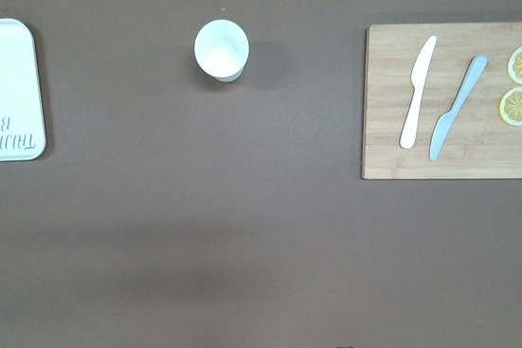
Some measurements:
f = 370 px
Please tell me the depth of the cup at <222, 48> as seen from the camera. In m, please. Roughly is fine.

Maybe 0.54 metres.

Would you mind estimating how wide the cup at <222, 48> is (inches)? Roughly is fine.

It measures about 3 inches.

